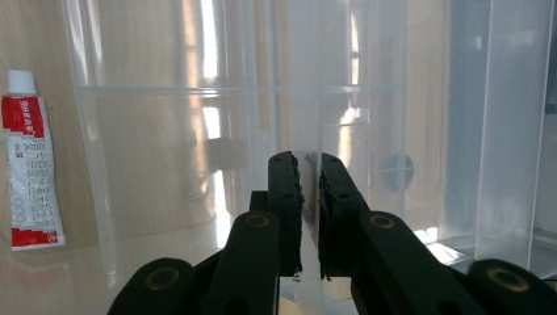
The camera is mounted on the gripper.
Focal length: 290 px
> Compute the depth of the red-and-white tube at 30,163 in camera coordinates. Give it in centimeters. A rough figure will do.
Approximately 20 cm.
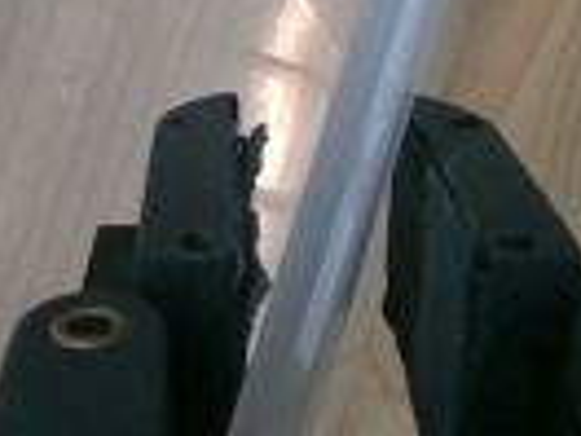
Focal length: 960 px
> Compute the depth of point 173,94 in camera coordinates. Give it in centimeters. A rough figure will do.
Approximately 18 cm.
